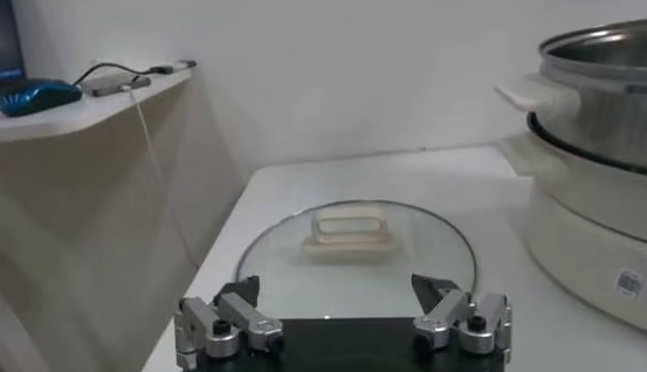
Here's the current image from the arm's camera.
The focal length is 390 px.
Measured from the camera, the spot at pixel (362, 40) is 68.6 cm away.
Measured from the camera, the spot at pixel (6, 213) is 92.7 cm away.
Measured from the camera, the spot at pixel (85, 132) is 81.1 cm away.
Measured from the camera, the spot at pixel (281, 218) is 58.8 cm away.
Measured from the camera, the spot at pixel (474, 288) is 40.0 cm away.
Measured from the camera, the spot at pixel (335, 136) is 76.4 cm away.
